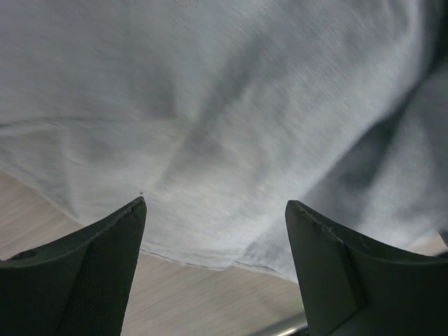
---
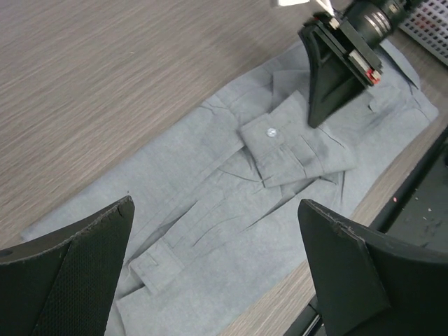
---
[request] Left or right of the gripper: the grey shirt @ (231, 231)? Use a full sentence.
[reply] To bring the tool in line with the grey shirt @ (231, 231), nudge it right.
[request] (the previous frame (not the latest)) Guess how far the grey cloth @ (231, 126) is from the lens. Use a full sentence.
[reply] The grey cloth @ (231, 126) sits 178 mm from the camera.
